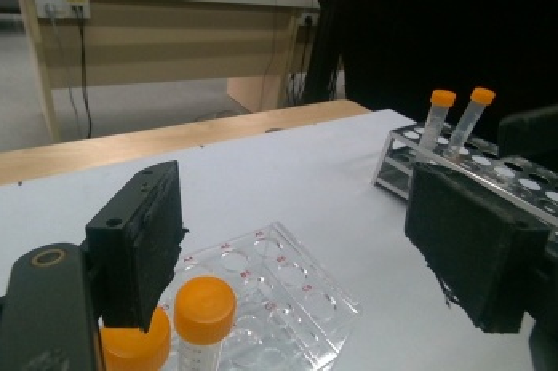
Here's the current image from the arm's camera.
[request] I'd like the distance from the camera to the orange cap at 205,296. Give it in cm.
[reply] ~11.7 cm.
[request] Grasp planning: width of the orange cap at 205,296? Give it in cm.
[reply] ~1.9 cm.
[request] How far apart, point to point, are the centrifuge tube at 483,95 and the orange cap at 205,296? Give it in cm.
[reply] ~38.4 cm.
